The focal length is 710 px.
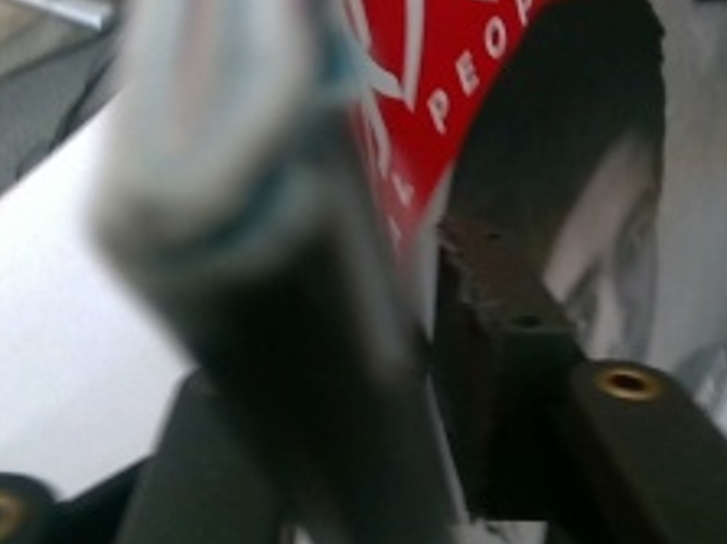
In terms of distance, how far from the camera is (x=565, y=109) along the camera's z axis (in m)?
0.152

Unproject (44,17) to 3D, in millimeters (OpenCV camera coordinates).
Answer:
(-854, -679, 1876)

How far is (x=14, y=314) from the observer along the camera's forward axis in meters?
0.376

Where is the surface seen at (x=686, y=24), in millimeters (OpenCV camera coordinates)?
(78, -60, 173)

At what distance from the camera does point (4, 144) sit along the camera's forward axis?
1.560 meters

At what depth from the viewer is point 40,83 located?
1.692m

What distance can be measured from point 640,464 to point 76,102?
5.774 ft

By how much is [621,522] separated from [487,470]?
0.021 m

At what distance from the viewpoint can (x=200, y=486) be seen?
0.063 metres

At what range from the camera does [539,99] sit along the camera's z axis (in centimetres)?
14.5

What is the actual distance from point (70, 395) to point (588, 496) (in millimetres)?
320

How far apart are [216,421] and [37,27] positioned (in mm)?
2078

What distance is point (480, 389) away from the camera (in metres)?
0.081

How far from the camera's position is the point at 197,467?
6.5 centimetres

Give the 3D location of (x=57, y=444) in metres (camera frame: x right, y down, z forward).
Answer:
(-0.143, 0.081, 0.323)

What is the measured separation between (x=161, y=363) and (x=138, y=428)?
1.39 inches

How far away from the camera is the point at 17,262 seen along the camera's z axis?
0.401m

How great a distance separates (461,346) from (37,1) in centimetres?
216.6
